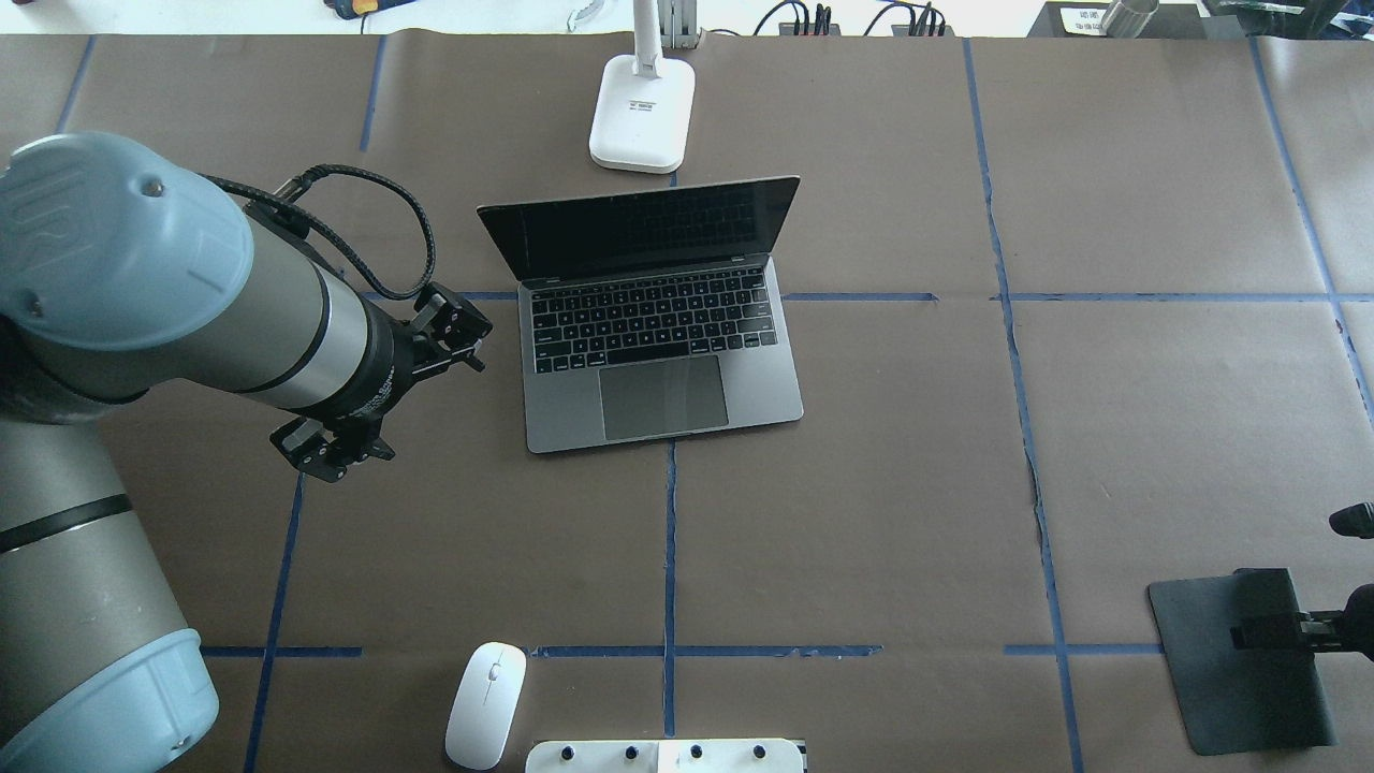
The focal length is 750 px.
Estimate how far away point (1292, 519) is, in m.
0.82
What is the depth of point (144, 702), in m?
0.30
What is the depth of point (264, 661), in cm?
74.8
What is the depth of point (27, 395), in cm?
28.2
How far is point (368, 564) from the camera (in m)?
0.79
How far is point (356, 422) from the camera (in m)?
0.44
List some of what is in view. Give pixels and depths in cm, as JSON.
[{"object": "grey laptop", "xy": [586, 271], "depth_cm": 89.5}, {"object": "white desk lamp", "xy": [641, 118], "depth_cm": 96.6}, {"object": "metal cup", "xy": [1127, 18], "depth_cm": 107.5}]
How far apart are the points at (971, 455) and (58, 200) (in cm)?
79.1
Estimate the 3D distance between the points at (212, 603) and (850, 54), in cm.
101.5
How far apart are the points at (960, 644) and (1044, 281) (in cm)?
44.1
